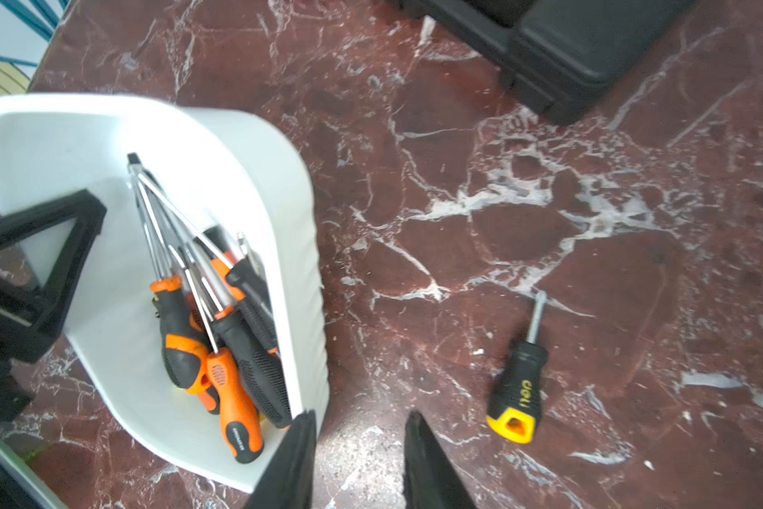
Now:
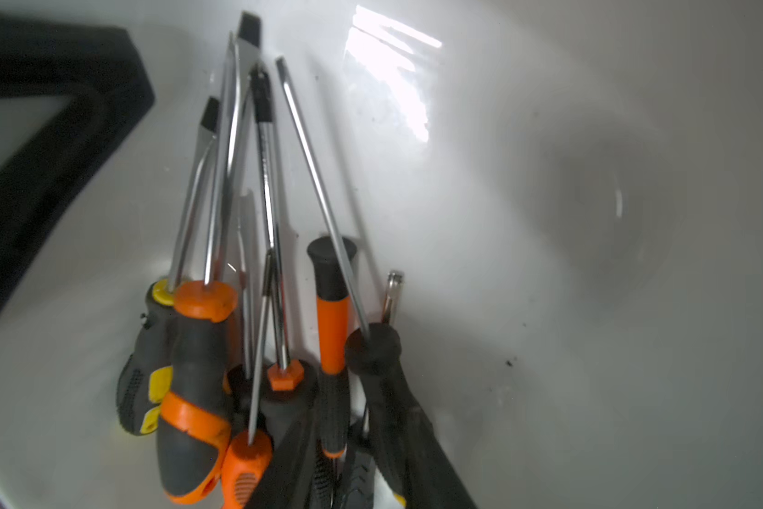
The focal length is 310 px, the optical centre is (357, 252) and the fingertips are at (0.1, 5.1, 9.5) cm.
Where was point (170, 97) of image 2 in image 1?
[118, 204]
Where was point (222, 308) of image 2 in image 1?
[171, 282]
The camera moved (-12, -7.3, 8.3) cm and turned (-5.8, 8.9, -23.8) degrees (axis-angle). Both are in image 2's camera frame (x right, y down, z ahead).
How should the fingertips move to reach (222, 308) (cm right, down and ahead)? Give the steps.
Same point in image 1: (171, 282)
Lens distortion: small
Without the rotation = (171, 282) rotated by (5.8, -8.9, 23.8) degrees = (109, 155)
Disparity in y = 155 − 308 = -153 px
Pixels from centre = 155 − 252 = -97 px
Depth = (focal length × move down − pixels from centre × move ahead) / disparity = (310 × (-7.3) − (-97) × 8.3) / (-153) = (-2263 − (-805.1)) / (-153) = -1457.9 / (-153) = 9.5 cm
Right of the camera = (x − centre x) × depth / focal length = (222 − 357) × 9.5 / 310 = -4.1 cm
Down from the camera = (y − centre y) × depth / focal length = (308 − 252) × 9.5 / 310 = 1.7 cm
From the fingertips = (right, down, depth) − fingertips = (-4.1, 1.7, 9.5) − (0.1, 5.1, 9.5) = (-4.2, -3.4, 0.0) cm
Between the fingers? no
